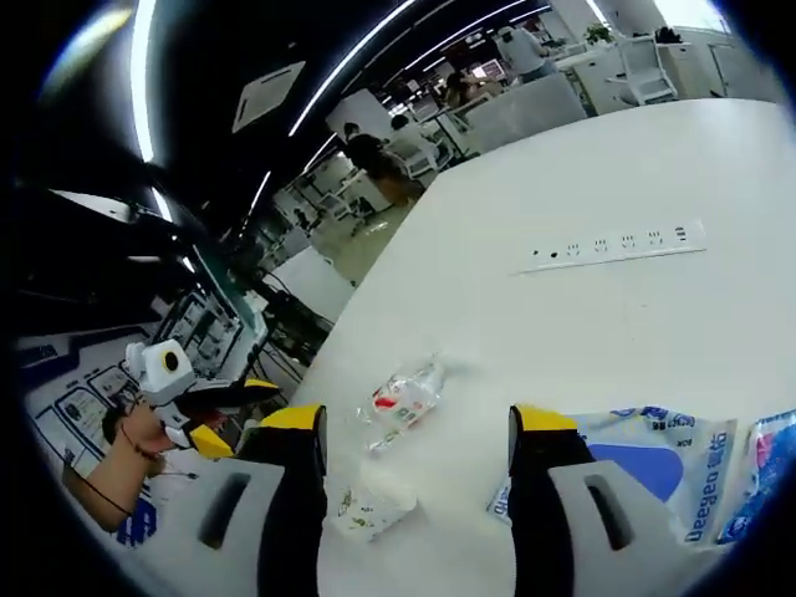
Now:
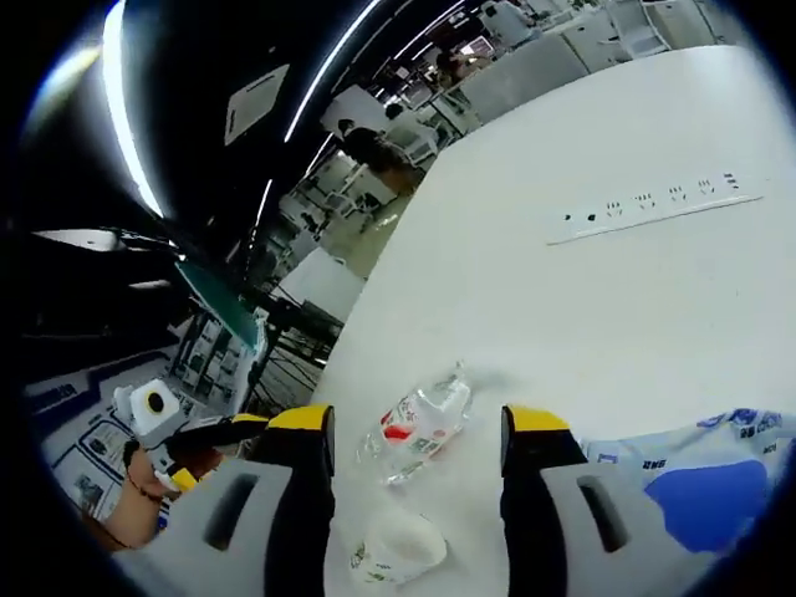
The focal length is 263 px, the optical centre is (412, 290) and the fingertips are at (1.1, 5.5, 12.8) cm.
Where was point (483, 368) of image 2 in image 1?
[454, 360]
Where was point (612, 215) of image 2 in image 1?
[571, 255]
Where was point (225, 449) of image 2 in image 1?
[231, 411]
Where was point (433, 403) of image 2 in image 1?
[415, 381]
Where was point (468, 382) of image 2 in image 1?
[441, 369]
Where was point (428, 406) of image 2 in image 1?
[411, 383]
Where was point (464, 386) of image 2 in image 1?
[438, 372]
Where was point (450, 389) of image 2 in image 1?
[428, 374]
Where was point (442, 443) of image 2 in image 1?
[418, 415]
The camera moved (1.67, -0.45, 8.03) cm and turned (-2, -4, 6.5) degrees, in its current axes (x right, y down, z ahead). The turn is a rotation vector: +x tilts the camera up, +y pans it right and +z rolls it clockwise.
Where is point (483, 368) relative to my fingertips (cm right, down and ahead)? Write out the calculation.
Match in image 1: (454, 360)
Lens distortion: small
Corrected for the turn = (454, 360) rotated by (2, 4, -6.5) degrees = (480, 345)
Disparity in y = 345 − 368 = -23 px
Pixels from centre = 345 − 290 = 55 px
Depth = (focal length × move down − pixels from centre × move ahead) ÷ disparity = (263 × (-0.45) − 55 × 8.03) ÷ (-23) = (-118.35 − 441.65) ÷ (-23) = -560 ÷ (-23) = 24.3 cm
Right of the camera ≈ 7.0 cm
Down from the camera ≈ 7.7 cm
Offset = (right, down, depth) − fingertips = (7.0, 7.7, 24.3) − (1.1, 5.5, 12.8) = (5.9, 2.2, 11.5) cm
Between the fingers? no
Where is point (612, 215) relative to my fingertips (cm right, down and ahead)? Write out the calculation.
Match in image 1: (571, 255)
Lens distortion: too large to triangulate
Depth ≈ 21.4 cm
Right of the camera ≈ 21.6 cm
Down from the camera ≈ -8.0 cm
Offset = (right, down, depth) − fingertips = (21.6, -8.0, 21.4) − (1.1, 5.5, 12.8) = (20.5, -13.5, 8.6) cm
Between the fingers? no
